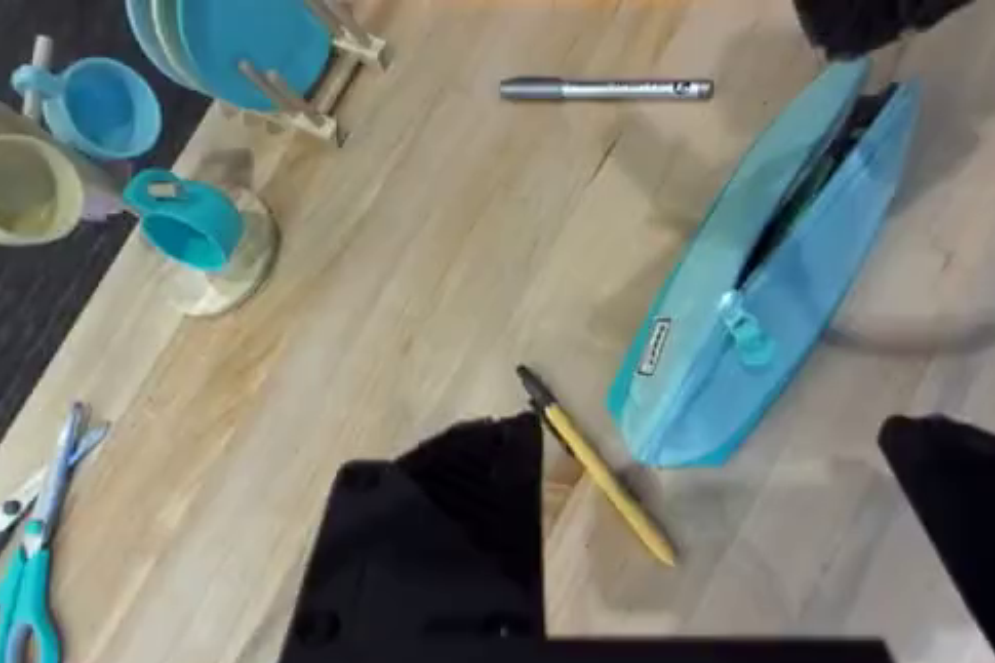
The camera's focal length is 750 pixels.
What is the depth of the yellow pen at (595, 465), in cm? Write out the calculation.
Physical size ≈ 14.8 cm
Edge pixels: (517, 367), (674, 564)
Apparent size = √((674 − 517)² + (564 − 367)²) = 252 px
Distance = focal length × physical size ÷ apparent size = 750 × 14.8 ÷ 252 = 44.0 cm
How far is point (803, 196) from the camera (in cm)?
35.6
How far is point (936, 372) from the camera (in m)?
0.40
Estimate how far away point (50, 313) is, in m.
1.75
